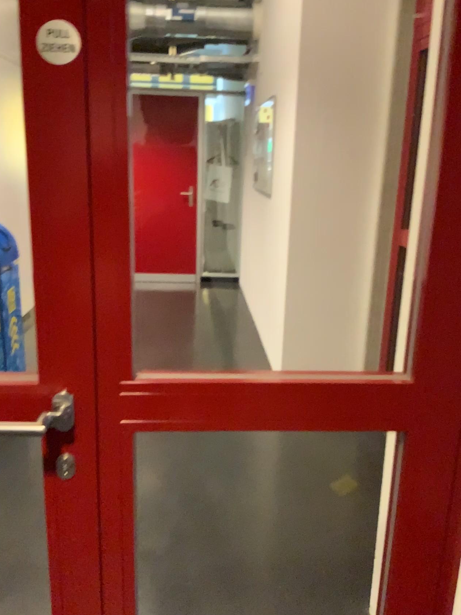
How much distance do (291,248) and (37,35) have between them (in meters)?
2.91

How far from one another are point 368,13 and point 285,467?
2567mm

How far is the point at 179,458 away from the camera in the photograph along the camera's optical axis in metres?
2.91

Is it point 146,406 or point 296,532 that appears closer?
point 146,406

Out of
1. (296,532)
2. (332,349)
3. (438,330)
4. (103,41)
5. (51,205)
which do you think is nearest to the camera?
(103,41)

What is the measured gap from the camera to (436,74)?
2.98ft

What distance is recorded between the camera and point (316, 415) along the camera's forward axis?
3.33 ft

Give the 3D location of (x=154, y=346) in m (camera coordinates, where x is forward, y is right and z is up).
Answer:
(2.13, -0.27, -0.14)

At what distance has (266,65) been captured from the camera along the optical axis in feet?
14.8

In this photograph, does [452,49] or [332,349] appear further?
[332,349]

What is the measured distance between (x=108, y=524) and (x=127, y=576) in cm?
12

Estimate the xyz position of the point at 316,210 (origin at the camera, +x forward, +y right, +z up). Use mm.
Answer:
(3611, 528, 599)

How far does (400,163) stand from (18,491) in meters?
2.64

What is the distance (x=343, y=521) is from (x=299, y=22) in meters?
2.65

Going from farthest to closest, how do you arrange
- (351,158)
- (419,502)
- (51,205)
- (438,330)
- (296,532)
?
1. (351,158)
2. (296,532)
3. (419,502)
4. (438,330)
5. (51,205)

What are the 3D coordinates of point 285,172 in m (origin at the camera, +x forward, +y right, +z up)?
(3.81, 0.36, 0.88)

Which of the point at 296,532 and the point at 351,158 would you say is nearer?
the point at 296,532

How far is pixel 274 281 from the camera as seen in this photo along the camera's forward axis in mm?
4092

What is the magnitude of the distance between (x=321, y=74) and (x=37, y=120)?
2.89m

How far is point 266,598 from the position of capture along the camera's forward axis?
6.64 ft

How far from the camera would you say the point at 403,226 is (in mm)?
3407

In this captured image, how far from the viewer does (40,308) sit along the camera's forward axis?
0.93 m

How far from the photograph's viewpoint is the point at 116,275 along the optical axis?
0.92 m
